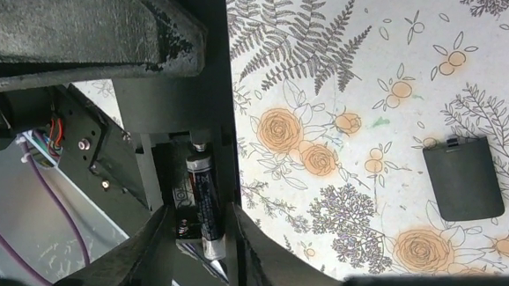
**how far forward along the gripper's axis is the small black cover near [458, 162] relative to the finger tips
(Unit: m) A rough figure will do.**
About 0.09 meters

**Determine whether the small black cover is positioned to the right of the gripper in the frame. True or false?**
True

**Is the battery near [199, 162] at a distance of less than 0.01 meters from the tips of the gripper fingers? True or false?**
False

